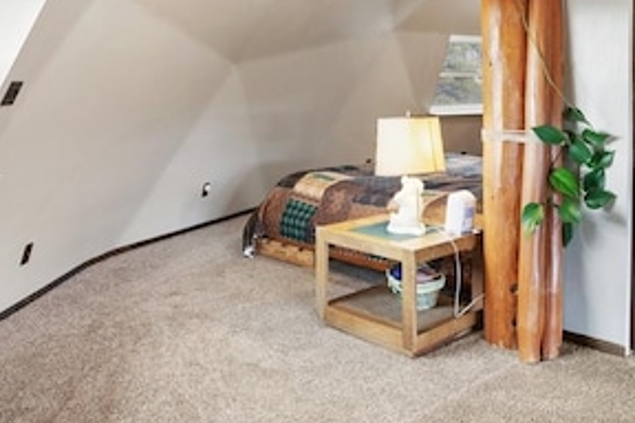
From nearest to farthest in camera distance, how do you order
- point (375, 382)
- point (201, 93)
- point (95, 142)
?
point (375, 382), point (95, 142), point (201, 93)

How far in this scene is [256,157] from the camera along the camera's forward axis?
19.3ft

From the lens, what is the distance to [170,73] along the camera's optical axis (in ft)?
13.8

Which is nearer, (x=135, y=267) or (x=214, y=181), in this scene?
(x=135, y=267)

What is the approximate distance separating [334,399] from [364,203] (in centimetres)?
174

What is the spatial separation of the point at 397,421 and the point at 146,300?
1.89m

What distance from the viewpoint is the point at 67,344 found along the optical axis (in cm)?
335

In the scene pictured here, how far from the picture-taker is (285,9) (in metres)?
4.63

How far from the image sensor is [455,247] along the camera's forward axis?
3110mm

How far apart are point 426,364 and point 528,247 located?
0.66 meters

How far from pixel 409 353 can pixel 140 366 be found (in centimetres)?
113

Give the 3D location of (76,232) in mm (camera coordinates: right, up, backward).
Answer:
(-1407, -94, -4294)

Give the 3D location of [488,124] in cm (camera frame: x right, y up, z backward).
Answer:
(79, 40, -303)

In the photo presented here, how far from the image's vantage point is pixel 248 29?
4.54m

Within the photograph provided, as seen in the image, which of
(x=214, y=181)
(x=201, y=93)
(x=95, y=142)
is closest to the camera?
(x=95, y=142)

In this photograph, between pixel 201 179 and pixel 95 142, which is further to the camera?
pixel 201 179

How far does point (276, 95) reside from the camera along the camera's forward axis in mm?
5549

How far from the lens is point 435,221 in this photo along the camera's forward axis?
148 inches

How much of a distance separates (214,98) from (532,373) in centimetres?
307

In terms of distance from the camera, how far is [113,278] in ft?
14.3

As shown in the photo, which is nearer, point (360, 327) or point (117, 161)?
point (360, 327)

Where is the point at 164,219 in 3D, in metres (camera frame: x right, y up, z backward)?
(-1.11, -0.03, -5.26)

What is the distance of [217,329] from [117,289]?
94cm
